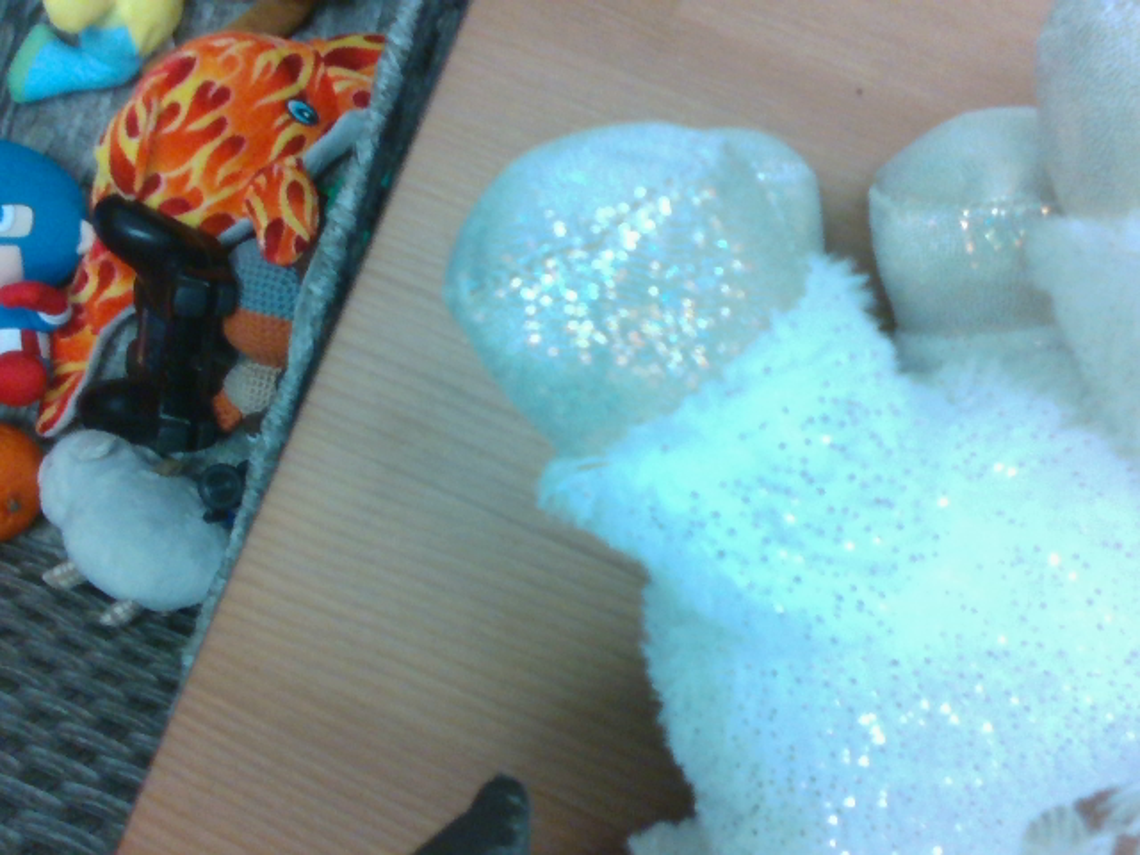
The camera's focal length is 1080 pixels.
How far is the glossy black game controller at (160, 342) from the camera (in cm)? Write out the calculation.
Physical size ≈ 13.3 cm
Opposite edges: (153, 449), (169, 218)
Size in the image = √((169 − 153)² + (449 − 218)²) = 232 px
Distance = focal length × physical size / size in the image = 1080 × 13.3 / 232 = 61.9 cm
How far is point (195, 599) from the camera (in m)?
0.622
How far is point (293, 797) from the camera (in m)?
0.203
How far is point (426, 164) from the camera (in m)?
0.192
